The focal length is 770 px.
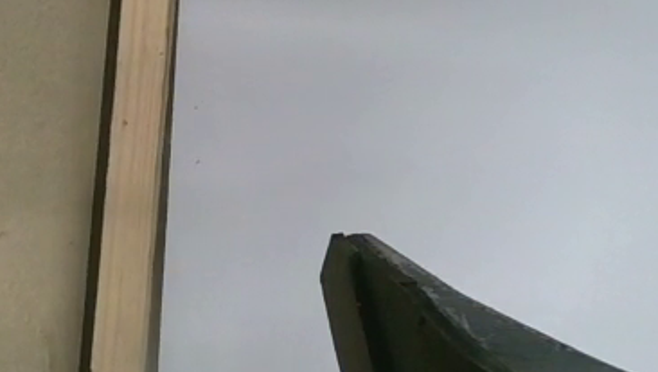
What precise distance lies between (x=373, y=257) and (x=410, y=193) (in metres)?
0.153

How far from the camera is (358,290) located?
0.471ft

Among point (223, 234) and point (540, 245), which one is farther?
point (540, 245)

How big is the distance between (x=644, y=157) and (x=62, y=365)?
23.5 centimetres

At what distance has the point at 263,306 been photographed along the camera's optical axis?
0.264 m

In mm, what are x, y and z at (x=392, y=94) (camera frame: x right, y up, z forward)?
(21, 33, 280)

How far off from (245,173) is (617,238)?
6.08 inches

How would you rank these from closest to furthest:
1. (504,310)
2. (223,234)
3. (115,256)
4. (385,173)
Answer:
(115,256) → (223,234) → (385,173) → (504,310)

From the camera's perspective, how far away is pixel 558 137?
31.2 cm

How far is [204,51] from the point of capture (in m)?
0.248

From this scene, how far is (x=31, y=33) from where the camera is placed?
22.3 centimetres

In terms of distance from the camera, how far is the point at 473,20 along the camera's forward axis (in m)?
0.292

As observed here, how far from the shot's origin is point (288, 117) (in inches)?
10.35

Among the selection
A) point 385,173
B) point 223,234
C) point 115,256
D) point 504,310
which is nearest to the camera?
point 115,256

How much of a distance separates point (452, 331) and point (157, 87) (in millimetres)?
146

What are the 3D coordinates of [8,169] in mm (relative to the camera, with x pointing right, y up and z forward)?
(-98, 4, 224)

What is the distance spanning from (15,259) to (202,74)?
0.084m

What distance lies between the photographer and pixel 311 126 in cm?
26.7

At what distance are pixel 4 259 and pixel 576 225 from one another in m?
0.212

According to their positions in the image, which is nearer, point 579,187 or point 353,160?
point 353,160

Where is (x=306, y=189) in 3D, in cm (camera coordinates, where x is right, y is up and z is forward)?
(-0.9, -0.1, 26.8)

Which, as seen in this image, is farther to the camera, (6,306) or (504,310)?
(504,310)

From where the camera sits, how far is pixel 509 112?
30.2 centimetres
